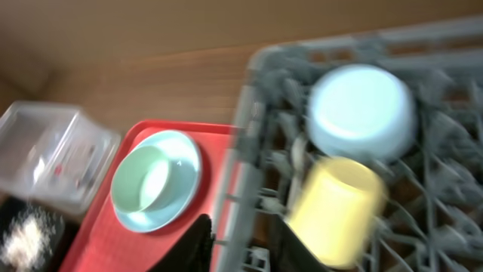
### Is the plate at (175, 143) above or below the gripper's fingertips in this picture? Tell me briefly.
In the picture, the plate at (175, 143) is above the gripper's fingertips.

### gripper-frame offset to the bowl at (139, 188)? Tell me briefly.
Go 18.5 centimetres left, 20.4 centimetres down and 29.5 centimetres forward.

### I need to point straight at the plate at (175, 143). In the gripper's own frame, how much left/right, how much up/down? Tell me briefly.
Move the gripper 12.2 centimetres left and 13.3 centimetres down.

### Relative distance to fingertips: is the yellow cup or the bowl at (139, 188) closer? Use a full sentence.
Of the yellow cup and the bowl at (139, 188), the one with less distance to the fingertips is the yellow cup.

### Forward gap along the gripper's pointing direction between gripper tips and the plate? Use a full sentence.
The forward distance from the fingertips along the tool axis to the plate is 34.0 centimetres.

